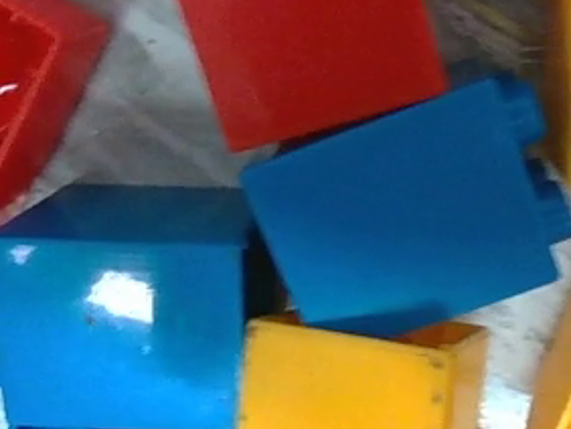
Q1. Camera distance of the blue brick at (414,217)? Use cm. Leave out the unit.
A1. 11

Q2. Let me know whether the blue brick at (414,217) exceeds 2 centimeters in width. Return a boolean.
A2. True

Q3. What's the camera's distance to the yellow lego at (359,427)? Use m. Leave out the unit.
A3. 0.11

